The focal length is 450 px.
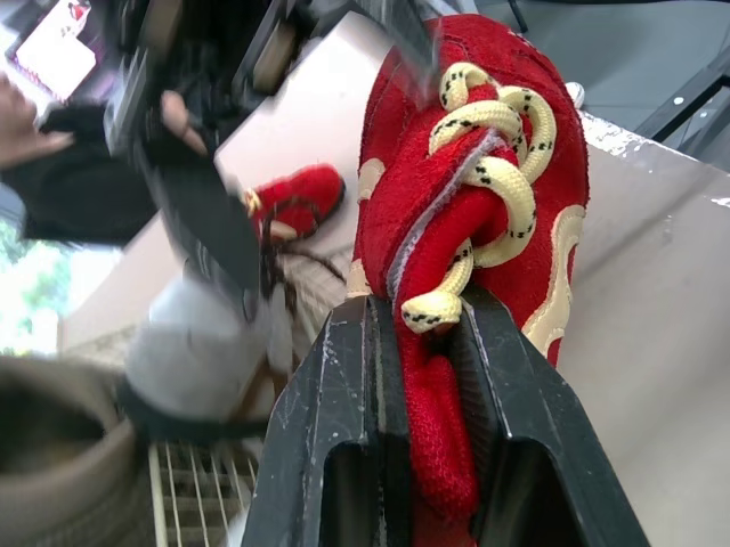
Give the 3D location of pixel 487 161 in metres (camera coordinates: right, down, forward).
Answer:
(0.019, -0.018, 0.072)

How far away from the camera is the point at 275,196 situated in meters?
0.416

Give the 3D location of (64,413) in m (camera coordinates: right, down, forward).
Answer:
(-0.113, 0.053, 0.163)

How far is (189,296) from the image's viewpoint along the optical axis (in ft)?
0.496

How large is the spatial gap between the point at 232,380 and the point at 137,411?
0.036 meters

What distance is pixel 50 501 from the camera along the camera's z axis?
0.431 ft

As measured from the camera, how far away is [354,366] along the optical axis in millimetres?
62

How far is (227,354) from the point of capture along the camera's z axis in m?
0.156

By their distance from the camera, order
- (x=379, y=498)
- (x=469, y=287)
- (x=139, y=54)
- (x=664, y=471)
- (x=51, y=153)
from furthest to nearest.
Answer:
(x=51, y=153) > (x=664, y=471) > (x=139, y=54) > (x=469, y=287) > (x=379, y=498)

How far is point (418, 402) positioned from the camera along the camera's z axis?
6.6 centimetres

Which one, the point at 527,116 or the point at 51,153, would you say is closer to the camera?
the point at 527,116

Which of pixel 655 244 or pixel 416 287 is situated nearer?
pixel 416 287

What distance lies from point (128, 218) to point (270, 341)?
807 millimetres

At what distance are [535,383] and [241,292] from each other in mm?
113

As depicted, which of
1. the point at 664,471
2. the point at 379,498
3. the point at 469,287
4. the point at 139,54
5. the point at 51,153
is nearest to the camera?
the point at 379,498

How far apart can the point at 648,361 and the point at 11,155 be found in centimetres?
114.2

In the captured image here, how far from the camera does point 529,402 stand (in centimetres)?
5.8

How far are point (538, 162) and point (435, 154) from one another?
0.026 m

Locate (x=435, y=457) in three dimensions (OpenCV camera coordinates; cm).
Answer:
(0.9, 2.6, 6.1)

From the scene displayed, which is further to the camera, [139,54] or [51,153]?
[51,153]

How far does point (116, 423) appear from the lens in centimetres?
16.8

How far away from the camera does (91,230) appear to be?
853 millimetres

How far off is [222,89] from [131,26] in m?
0.033
